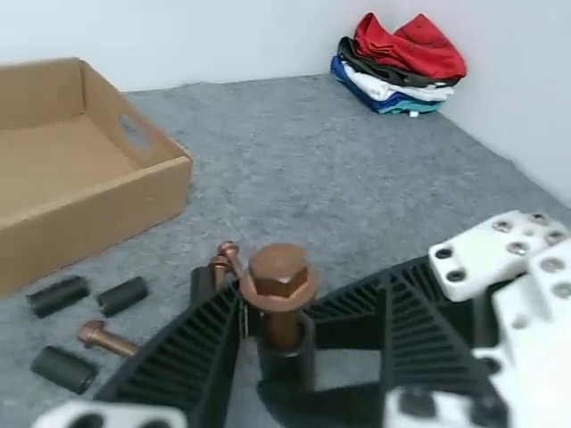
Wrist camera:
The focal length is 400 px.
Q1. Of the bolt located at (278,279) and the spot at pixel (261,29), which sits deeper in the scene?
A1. spot at pixel (261,29)

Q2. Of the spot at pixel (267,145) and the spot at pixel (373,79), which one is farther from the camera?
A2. spot at pixel (373,79)

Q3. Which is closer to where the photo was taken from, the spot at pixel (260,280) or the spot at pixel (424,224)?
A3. spot at pixel (260,280)

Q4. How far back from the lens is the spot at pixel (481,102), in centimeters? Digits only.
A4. 67.0

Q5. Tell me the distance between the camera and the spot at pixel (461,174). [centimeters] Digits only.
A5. 58.9

